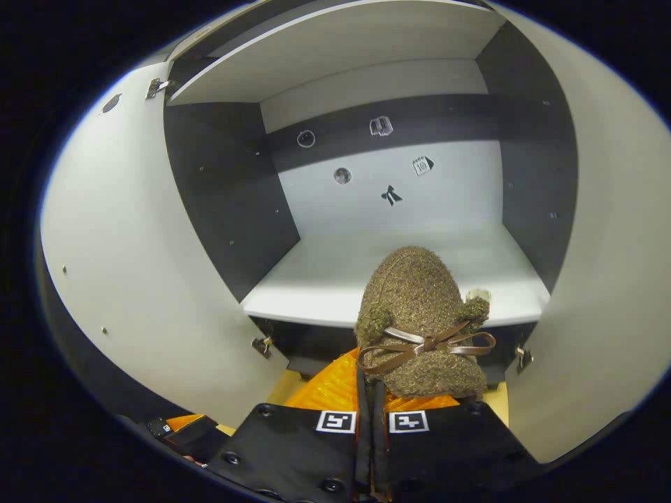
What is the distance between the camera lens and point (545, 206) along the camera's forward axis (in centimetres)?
18.9

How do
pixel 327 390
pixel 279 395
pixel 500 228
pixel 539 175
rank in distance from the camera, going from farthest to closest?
1. pixel 279 395
2. pixel 500 228
3. pixel 539 175
4. pixel 327 390

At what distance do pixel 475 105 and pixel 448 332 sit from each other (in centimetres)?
46.6

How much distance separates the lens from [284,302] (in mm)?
352

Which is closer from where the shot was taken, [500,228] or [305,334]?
[500,228]

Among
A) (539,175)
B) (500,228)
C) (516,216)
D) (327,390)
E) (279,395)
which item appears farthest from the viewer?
(279,395)

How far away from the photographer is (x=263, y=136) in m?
0.45

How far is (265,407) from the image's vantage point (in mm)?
66

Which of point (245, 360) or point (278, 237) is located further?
point (278, 237)

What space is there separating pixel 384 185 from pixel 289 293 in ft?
1.03

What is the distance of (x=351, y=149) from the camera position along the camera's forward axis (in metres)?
0.43

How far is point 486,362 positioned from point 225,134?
0.69m

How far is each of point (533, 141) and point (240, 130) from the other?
0.52 m

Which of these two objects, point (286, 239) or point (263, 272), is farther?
point (286, 239)

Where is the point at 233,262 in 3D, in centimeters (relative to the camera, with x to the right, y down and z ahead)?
(-18.3, 2.1, 37.0)

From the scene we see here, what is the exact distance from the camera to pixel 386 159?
0.42 m

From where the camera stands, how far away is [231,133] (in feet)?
1.14

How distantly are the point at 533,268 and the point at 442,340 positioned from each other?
0.916 ft

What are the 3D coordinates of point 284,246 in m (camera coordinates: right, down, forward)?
(-0.124, -0.013, 0.527)

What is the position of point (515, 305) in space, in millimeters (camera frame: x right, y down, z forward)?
(214, 75, 196)

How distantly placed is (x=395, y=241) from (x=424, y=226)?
90 mm

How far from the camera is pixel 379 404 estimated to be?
0.07 meters

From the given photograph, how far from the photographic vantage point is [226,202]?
35.9cm
